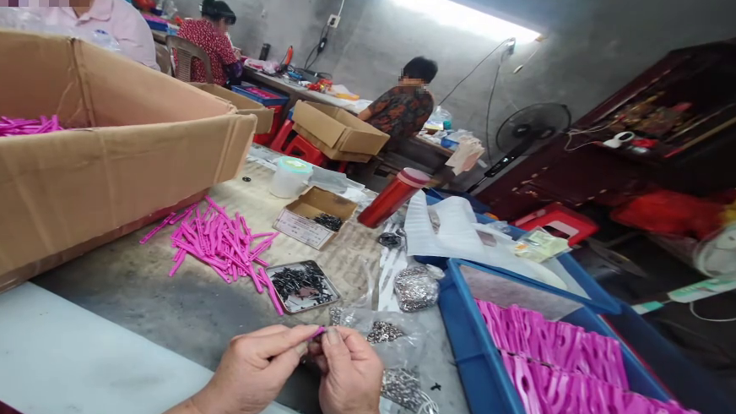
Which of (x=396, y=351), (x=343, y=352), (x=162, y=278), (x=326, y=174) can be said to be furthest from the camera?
(x=326, y=174)

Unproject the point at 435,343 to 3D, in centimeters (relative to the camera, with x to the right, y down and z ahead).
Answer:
(10.2, 28.2, 43.5)

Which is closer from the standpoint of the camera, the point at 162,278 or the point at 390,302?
the point at 162,278

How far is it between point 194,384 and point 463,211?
0.713m

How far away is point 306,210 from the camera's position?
0.607 metres

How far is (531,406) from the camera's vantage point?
0.326m

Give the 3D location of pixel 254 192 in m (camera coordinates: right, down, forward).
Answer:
(-0.256, -0.047, 0.565)

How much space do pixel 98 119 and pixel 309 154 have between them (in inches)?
45.96

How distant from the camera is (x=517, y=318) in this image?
0.482m

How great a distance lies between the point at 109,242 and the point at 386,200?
1.735 feet

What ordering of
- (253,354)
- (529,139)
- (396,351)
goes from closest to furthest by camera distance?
(253,354)
(396,351)
(529,139)

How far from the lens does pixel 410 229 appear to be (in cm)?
64.6

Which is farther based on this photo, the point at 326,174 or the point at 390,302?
the point at 326,174

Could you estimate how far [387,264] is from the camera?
0.560 m

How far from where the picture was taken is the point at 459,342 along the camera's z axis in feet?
1.420

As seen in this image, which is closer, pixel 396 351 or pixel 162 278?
pixel 162 278

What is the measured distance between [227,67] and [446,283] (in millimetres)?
2345

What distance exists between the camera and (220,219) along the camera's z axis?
41.2 cm

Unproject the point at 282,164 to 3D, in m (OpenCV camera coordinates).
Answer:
(-0.174, -0.118, 0.528)

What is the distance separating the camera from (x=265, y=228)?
47.9cm

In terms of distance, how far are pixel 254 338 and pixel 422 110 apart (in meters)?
1.940

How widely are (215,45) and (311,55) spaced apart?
1.101m

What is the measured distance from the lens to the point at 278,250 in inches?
17.26
